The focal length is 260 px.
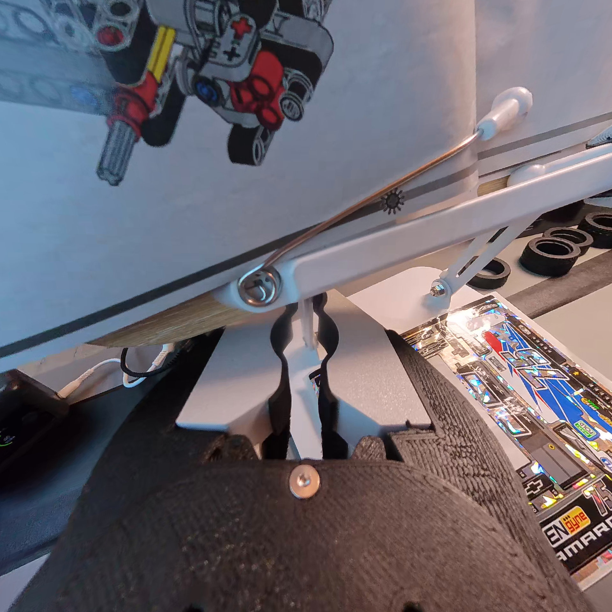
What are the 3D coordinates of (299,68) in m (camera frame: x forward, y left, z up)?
(0.049, 0.001, 0.045)

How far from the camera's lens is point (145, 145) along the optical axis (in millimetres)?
48

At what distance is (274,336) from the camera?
94 mm

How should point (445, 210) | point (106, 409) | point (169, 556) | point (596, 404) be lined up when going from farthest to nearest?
point (106, 409), point (596, 404), point (445, 210), point (169, 556)

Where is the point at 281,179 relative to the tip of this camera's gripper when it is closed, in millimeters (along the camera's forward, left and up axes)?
(-96, 5, 13)

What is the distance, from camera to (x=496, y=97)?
0.073 meters

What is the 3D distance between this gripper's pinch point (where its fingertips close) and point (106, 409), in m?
0.235

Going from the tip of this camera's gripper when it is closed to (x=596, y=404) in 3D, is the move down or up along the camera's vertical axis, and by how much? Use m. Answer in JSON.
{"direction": "down", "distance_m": 0.083}

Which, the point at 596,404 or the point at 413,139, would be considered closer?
the point at 413,139

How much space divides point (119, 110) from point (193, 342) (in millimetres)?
212

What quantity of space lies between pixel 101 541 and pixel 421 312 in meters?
0.260

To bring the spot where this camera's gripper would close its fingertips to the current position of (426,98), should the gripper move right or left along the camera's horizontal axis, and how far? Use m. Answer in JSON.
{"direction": "right", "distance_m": 0.026}

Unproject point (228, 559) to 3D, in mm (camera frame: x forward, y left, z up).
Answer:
(41, 12, -40)

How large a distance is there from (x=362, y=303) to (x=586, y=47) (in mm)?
210

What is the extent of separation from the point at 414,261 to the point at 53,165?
0.324 meters

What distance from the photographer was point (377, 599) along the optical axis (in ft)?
0.123

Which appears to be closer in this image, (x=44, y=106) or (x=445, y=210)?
(x=44, y=106)

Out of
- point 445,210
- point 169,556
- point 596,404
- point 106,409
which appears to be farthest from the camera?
point 106,409

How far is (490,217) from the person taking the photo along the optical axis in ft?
0.237

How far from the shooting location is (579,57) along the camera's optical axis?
0.250ft

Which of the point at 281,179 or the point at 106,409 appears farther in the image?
the point at 106,409

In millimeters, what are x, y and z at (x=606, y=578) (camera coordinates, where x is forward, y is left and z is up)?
(126, -147, -134)

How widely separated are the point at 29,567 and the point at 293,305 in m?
0.248

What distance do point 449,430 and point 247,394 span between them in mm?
53

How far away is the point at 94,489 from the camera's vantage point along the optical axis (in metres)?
0.052

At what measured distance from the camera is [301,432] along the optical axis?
0.196 metres

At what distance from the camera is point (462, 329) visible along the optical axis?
0.234 metres
